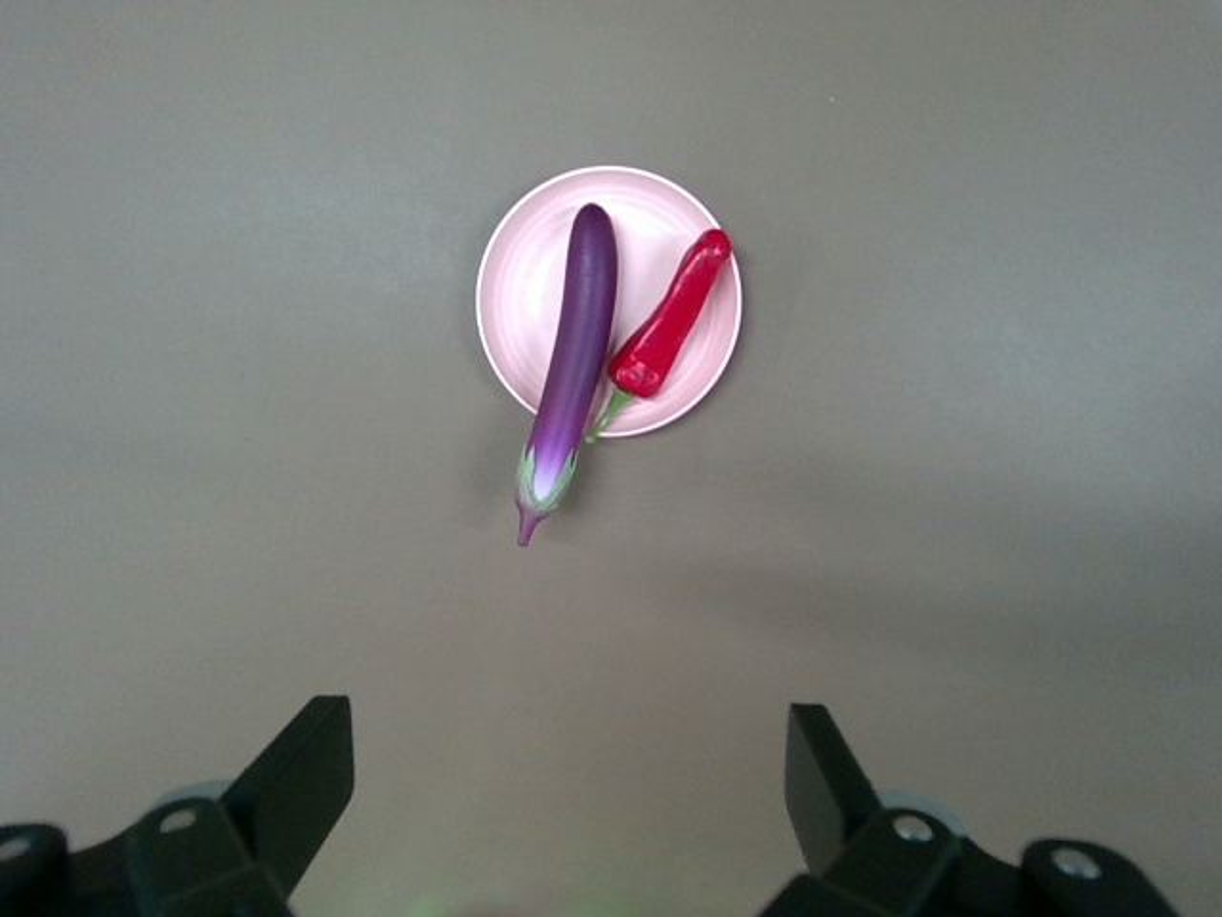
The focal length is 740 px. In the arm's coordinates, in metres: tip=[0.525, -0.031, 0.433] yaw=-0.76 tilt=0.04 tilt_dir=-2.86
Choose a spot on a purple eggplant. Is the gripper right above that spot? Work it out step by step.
Purple eggplant: at (592, 268)
Spot straight below the gripper: (616, 477)
Gap right in the picture ≈ -0.013 m
Gap up in the picture ≈ 0.157 m
Picture right, in the arm's axes = (cos(yaw), sin(yaw)) = (cos(-0.76), sin(-0.76)) = (0.725, -0.689)
Picture up, in the arm's axes = (-sin(yaw), cos(yaw)) = (0.689, 0.725)
Move = gap right × picture right + gap up × picture up = -0.013 × (0.725, -0.689) + 0.157 × (0.689, 0.725) = (0.099, 0.123) m
New position = tip + move = (0.525, -0.031) + (0.099, 0.123) = (0.624, 0.092) m
Length of the move = √(0.099² + 0.123²) = 0.158 m
Lined up (within 0.02 m)? 0.158 ≥ 0.02, so no
